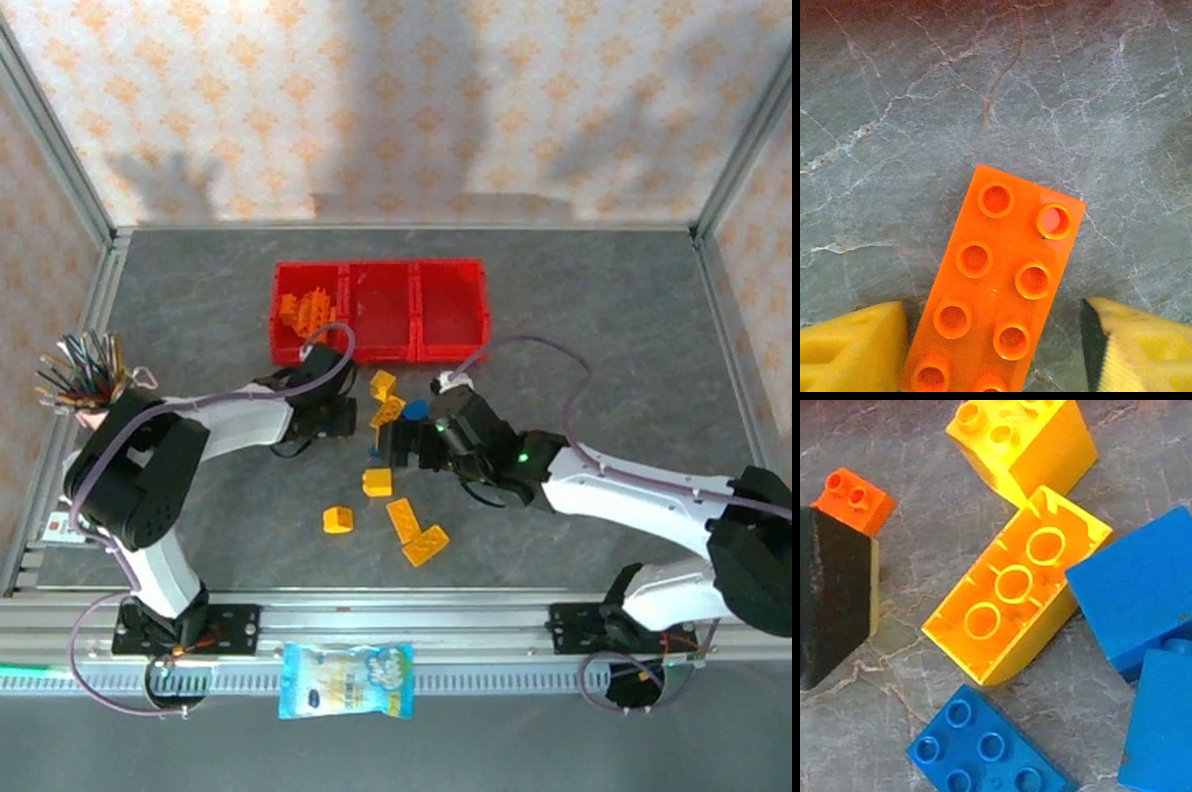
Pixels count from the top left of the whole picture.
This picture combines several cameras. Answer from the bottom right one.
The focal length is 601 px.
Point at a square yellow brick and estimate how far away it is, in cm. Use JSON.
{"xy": [1019, 423], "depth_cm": 19.2}
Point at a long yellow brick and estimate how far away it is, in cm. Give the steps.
Location: (1014, 587)
Opposite edges: (959, 667), (1086, 512)
Apparent size = √((1086 − 959)² + (667 − 512)²) = 200 px
Real size ≈ 6.4 cm
Distance from the camera = focal length × real size / apparent size = 601 × 6.4 / 200 = 19.2 cm
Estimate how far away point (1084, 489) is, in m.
0.22
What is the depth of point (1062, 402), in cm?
18.6
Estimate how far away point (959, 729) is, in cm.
19.7
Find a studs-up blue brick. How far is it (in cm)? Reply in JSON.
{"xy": [995, 769], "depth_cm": 18.9}
